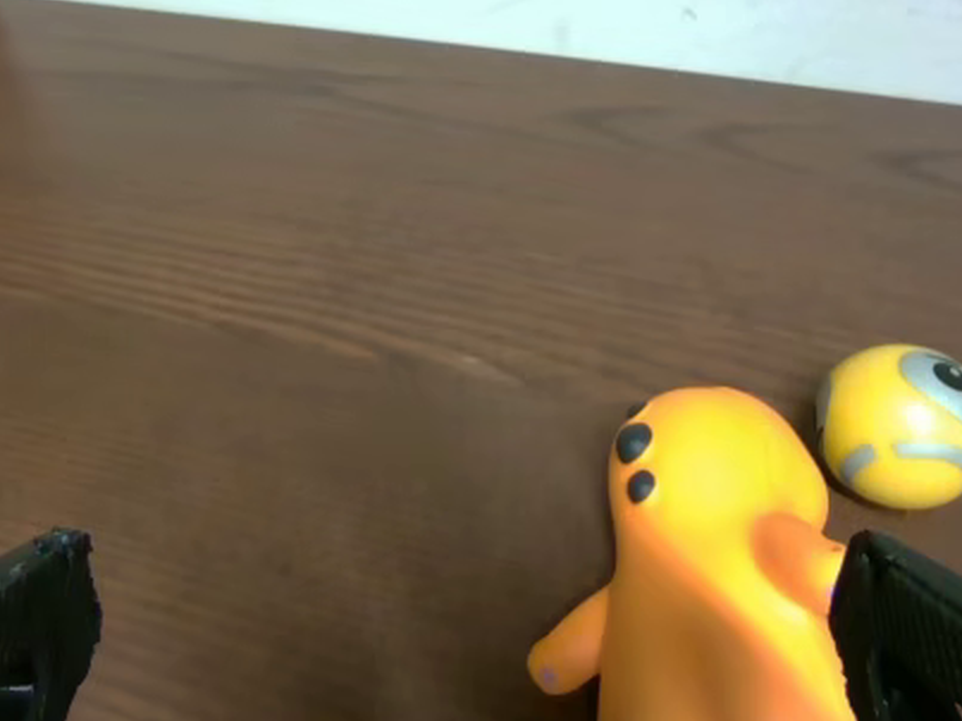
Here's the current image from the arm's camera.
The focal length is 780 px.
Prompt: So is the orange toy @ [700, 633] closer to the fingertips, or the yellow ball @ [903, 407]?
Response: the orange toy

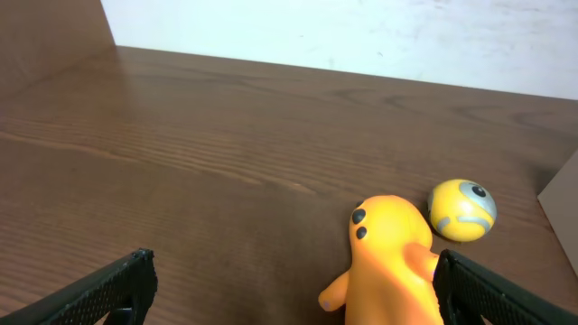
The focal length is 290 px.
Prompt: So is the yellow ball @ [462, 208] closer to the fingertips, or the orange toy @ [384, 289]?
Response: the orange toy

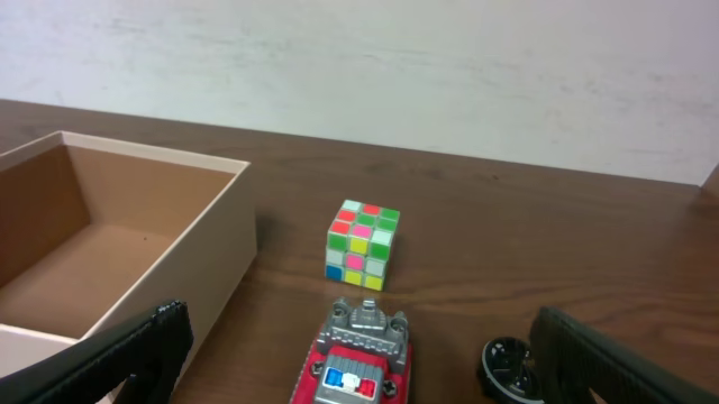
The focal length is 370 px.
Prompt: So is the multicoloured cube @ [363, 229] closer to the fingertips, or the toy @ [357, 363]?
Response: the toy

